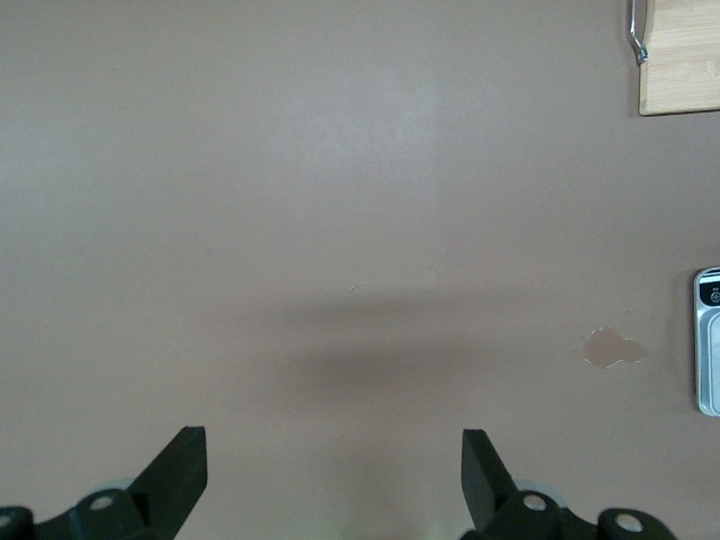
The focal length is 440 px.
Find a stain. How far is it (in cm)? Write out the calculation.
Position in the image: (614, 349)
Opposite edges: (587, 338), (631, 363)
Size in pixels = √((631 − 587)² + (363 − 338)²) = 51 px
Actual size ≈ 7.2 cm
Distance = focal length × actual size / size in pixels = 440 × 7.2 / 51 = 62.1 cm
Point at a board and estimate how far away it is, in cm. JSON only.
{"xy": [681, 56], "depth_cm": 52.5}
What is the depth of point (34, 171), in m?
0.59
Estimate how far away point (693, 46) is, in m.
0.52
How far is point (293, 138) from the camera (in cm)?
57.0
